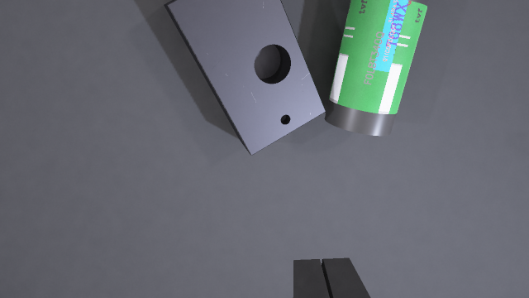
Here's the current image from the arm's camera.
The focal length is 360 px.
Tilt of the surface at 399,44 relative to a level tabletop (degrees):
3°
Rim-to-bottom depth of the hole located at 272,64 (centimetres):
2 centimetres
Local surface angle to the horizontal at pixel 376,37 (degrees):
39°
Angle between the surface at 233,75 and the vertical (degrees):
90°
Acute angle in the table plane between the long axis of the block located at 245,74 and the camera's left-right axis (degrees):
64°
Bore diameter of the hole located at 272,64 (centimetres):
2 centimetres
